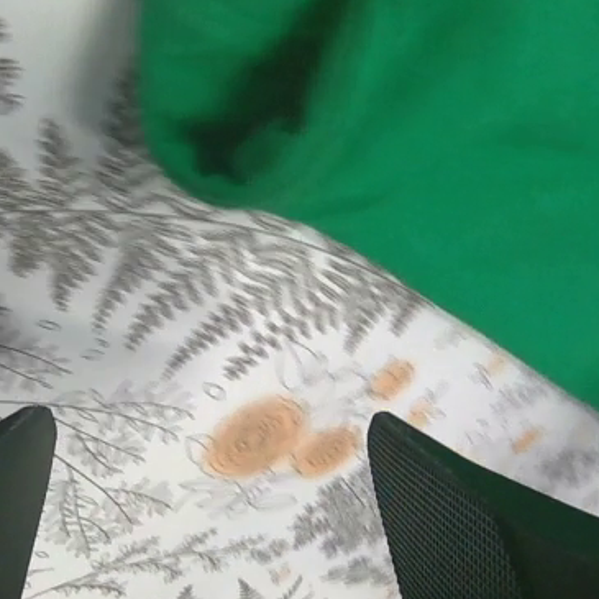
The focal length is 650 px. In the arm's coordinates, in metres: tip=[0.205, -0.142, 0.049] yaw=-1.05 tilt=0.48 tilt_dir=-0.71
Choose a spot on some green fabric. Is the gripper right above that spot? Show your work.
Green fabric: at (512, 145)
Going straight down, the gripper lands at: (145, 331)
Error right in the picture: about 0.099 m
Error up in the picture: about 0.041 m
Picture right, in the arm's axes = (cos(yaw), sin(yaw)) = (cos(-1.05), sin(-1.05)) = (0.498, -0.867)
Picture up, in the arm's axes = (-sin(yaw), cos(yaw)) = (0.867, 0.498)
Move = error right * picture right + error up * picture up = 0.099 * (0.498, -0.867) + 0.041 * (0.867, 0.498) = (0.085, -0.065) m
New position = tip + move = (0.205, -0.142) + (0.085, -0.065) = (0.290, -0.207) m
Distance to move = sqrt(0.085^2 + (-0.065)^2) = 0.107 m
Lined up (within 0.02 m)? 0.107 >= 0.02, so no
